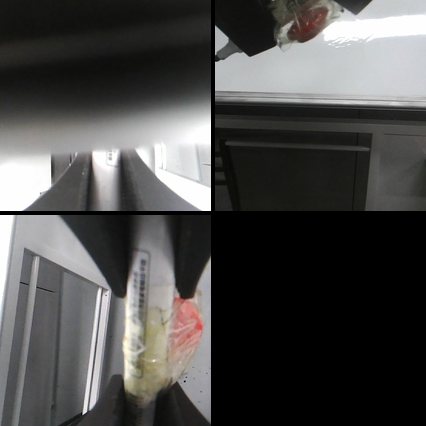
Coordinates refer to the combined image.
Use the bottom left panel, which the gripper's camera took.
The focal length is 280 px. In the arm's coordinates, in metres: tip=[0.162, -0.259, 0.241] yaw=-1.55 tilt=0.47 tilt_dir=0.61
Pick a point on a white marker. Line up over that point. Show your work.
White marker: pixel (145, 294)
Going straight down, the gripper lands at: (143, 396)
Gap right in the image ≈ 0.008 m
Gap up in the image ≈ 0.038 m
Image right, in the arm's axes = (cos(yaw), sin(yaw)) = (cos(-1.55), sin(-1.55)) = (0.021, -1.000)
Image up, in the arm's axes = (-sin(yaw), cos(yaw)) = (1.000, 0.021)
Move = gap right × image right + gap up × image up = 0.008 × (0.021, -1.000) + 0.038 × (1.000, 0.021) = (0.038, -0.007) m
New position = tip + move = (0.162, -0.259) + (0.038, -0.007) = (0.200, -0.266) m
Length of the move = √(0.038² + (-0.007)²) = 0.039 m
Lined up before moving (within 0.02 m)? 0.039 ≥ 0.02, so no
